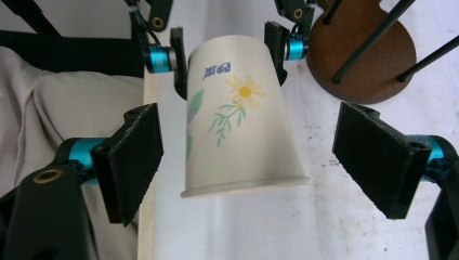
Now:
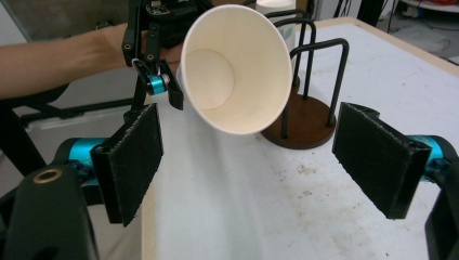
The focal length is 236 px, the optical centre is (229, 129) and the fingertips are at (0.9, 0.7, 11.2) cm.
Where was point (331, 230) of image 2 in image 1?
[342, 211]
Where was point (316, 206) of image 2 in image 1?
[337, 181]
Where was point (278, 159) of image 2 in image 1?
[316, 108]
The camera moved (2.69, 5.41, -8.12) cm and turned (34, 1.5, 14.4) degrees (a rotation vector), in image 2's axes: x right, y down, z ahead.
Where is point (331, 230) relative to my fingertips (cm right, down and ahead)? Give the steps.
Match in image 1: (342, 211)
Lens distortion: small
Corrected for the turn = (342, 211) rotated by (-34, -1.5, -14.4) degrees = (434, 379)
Disparity in y = 379 - 230 = 149 px
Pixels from centre = 379 - 129 = 250 px
Depth = (focal length * move down - pixels from centre * move ahead) / disparity = (236 * 5.41 - 250 * (-8.12)) / 149 = (1276.76 - (-2030)) / 149 = 3306.76 / 149 = 22.2 cm
Right of the camera = (x - centre x) * depth / focal length = (331 - 229) * 22.2 / 236 = 9.6 cm
Down from the camera = (y - centre y) * depth / focal length = (230 - 129) * 22.2 / 236 = 9.5 cm
From the fingertips = (right, down, depth) - fingertips = (9.6, 9.5, 22.2) - (0.9, 0.7, 11.2) = (8.7, 8.8, 11.0) cm
Would the fingertips close on that exact spot? no
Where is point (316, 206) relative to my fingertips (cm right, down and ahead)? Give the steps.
Match in image 1: (337, 181)
Lens distortion: small
Corrected for the turn = (337, 181) rotated by (-34, -1.5, -14.4) degrees = (400, 326)
Disparity in y = 326 - 206 = 120 px
Pixels from centre = 326 - 129 = 197 px
Depth = (focal length * move down - pixels from centre * move ahead) / disparity = (236 * 5.41 - 197 * (-8.12)) / 120 = (1276.76 - (-1599.64)) / 120 = 2876.4 / 120 = 24.0 cm
Right of the camera = (x - centre x) * depth / focal length = (316 - 229) * 24.0 / 236 = 8.8 cm
Down from the camera = (y - centre y) * depth / focal length = (206 - 129) * 24.0 / 236 = 7.8 cm
From the fingertips = (right, down, depth) - fingertips = (8.8, 7.8, 24.0) - (0.9, 0.7, 11.2) = (7.9, 7.1, 12.8) cm
Would the fingertips close on that exact spot? no
